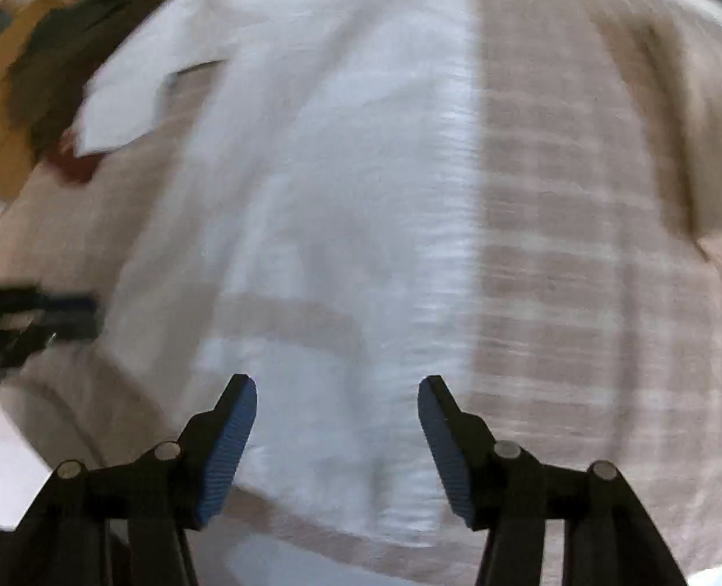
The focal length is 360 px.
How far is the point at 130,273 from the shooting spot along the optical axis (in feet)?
0.941

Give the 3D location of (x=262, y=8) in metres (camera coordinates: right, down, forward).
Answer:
(-0.119, -0.368, 0.339)

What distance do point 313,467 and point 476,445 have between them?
0.471ft

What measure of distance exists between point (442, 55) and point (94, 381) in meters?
0.457

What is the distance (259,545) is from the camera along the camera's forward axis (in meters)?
0.186

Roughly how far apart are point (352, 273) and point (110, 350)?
0.772 ft

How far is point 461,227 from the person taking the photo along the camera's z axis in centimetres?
22.4

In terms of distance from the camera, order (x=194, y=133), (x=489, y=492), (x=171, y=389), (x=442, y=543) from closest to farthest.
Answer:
(x=489, y=492) → (x=442, y=543) → (x=171, y=389) → (x=194, y=133)

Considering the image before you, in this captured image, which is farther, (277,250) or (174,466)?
(277,250)

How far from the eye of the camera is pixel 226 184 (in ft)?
0.939

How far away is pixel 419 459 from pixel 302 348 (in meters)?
0.100

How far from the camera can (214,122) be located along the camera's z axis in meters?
0.322

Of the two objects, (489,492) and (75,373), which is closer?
(489,492)

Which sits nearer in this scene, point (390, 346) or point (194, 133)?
point (390, 346)

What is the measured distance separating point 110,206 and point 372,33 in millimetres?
352

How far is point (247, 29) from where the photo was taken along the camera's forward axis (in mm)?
348

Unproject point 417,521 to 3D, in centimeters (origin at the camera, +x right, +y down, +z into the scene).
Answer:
(3.5, 13.2, 17.4)

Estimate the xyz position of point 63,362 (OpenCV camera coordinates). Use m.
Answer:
(-0.319, 0.077, 0.281)

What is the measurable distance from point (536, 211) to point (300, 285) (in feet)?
0.551

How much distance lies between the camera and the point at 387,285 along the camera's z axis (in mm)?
223

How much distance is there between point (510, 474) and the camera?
0.071 m

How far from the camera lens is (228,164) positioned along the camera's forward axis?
0.966ft

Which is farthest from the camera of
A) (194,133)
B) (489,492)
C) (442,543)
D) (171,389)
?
(194,133)
